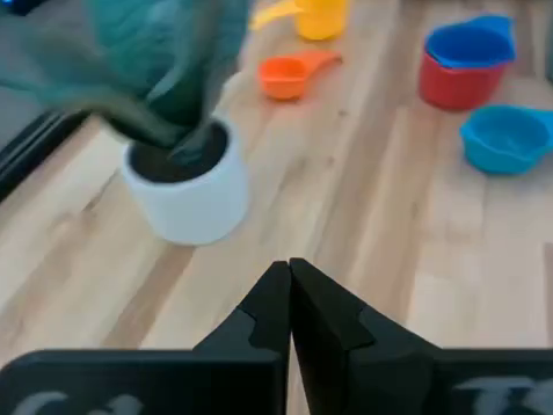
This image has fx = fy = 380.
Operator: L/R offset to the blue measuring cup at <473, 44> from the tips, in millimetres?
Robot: 216 millimetres right, approximately.
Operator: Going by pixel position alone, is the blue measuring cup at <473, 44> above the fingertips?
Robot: Yes.
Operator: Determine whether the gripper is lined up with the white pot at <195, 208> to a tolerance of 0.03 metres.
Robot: no
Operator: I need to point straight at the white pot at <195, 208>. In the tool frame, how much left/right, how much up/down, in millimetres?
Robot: It's 54 millimetres left and 42 millimetres down.
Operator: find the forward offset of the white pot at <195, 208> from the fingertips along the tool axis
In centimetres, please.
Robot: About 17.6 centimetres along the axis.
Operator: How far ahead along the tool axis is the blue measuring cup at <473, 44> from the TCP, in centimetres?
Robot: 32.2 centimetres more.
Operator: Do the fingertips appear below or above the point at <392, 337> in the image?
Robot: The fingertips appear above the point at <392, 337> in the image.
